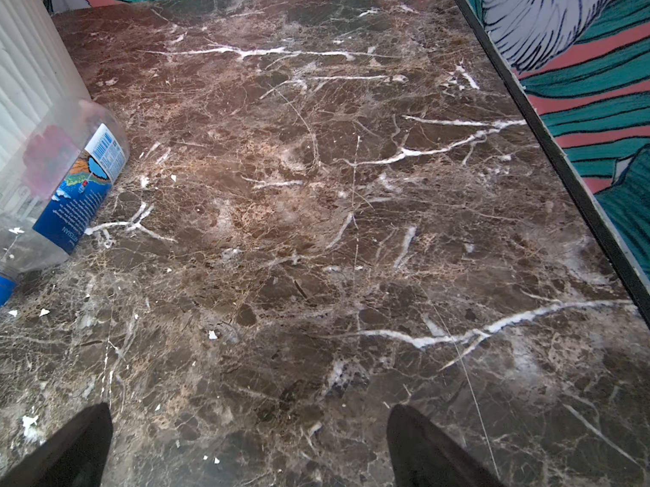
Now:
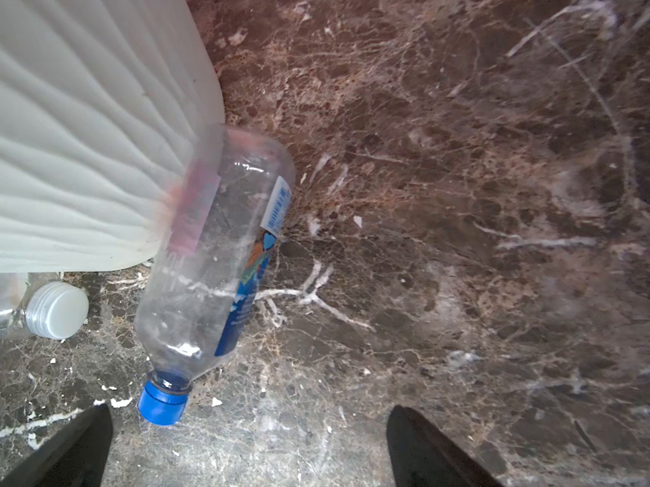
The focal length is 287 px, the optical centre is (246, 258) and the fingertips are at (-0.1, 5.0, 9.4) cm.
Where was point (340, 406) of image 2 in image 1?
[146, 297]
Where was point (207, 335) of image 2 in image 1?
[29, 212]
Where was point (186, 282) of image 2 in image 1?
[20, 182]
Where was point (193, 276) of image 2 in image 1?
[27, 178]
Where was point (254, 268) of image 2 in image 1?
[79, 179]
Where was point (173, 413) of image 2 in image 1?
out of view
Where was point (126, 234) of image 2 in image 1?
out of view
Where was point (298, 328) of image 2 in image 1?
[123, 247]
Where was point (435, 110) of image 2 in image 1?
[223, 121]
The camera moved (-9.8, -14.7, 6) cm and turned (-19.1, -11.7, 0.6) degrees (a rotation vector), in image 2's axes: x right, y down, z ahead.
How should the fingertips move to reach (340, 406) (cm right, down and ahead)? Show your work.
Match in image 1: (146, 297)
Lens distortion: small
With the camera's turn undone = (146, 297) rotated by (19.1, 11.7, -0.6) degrees = (208, 201)
Disparity in y = 201 − 406 = -205 px
Pixels from centre = 201 − 258 = -57 px
Depth = (focal length × move down − pixels from centre × move ahead) ÷ disparity = (287 × (-14.7) − (-57) × 6) ÷ (-205) = (-4218.9 − (-342)) ÷ (-205) = -3876.9 ÷ (-205) = 18.9 cm
Right of the camera ≈ 6.2 cm
Down from the camera ≈ 9.1 cm
Offset = (right, down, depth) − fingertips = (6.2, 9.1, 18.9) − (-0.1, 5.0, 9.4) = (6.3, 4.1, 9.5) cm
Would the fingertips close on that exact spot? no
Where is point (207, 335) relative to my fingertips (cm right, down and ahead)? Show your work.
Match in image 1: (29, 212)
Lens distortion: small
With the camera's turn undone = (29, 212) rotated by (19.1, 11.7, -0.6) degrees = (92, 119)
Disparity in y = 119 − 335 = -216 px
Pixels from centre = 119 − 258 = -139 px
Depth = (focal length × move down − pixels from centre × move ahead) ÷ disparity = (287 × (-14.7) − (-139) × 6) ÷ (-216) = (-4218.9 − (-834)) ÷ (-216) = -3384.9 ÷ (-216) = 15.7 cm
Right of the camera ≈ -2.1 cm
Down from the camera ≈ 4.0 cm
Offset = (right, down, depth) − fingertips = (-2.1, 4.0, 15.7) − (-0.1, 5.0, 9.4) = (-2.0, -1.0, 6.3) cm
Would the fingertips close on that exact spot? no
